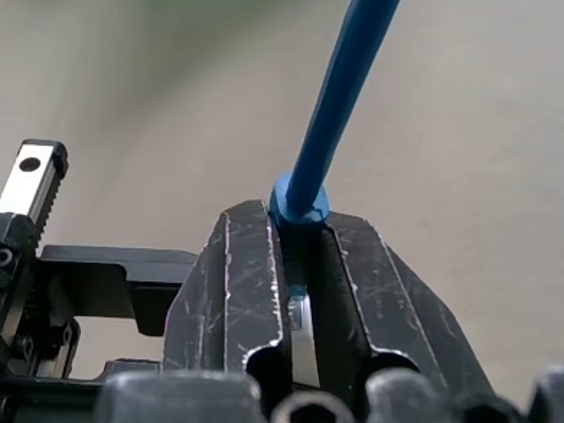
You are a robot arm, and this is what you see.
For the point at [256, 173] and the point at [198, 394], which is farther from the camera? The point at [256, 173] sits farther back.
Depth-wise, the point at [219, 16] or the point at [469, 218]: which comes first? Going with the point at [469, 218].
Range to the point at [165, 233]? I'd say 20.3 cm.
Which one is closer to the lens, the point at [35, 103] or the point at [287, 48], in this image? It's the point at [287, 48].
